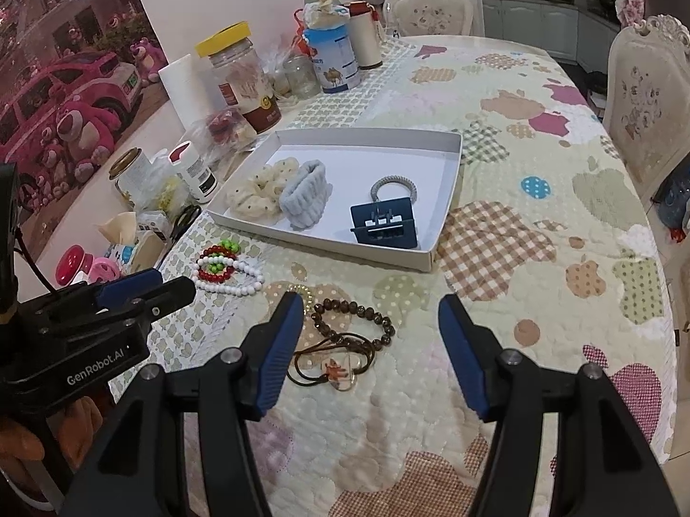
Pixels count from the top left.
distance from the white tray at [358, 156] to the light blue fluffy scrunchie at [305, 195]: 13.3cm.
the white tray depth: 44.0cm.
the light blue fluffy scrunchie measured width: 7.8cm.
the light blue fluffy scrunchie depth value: 34.4cm.
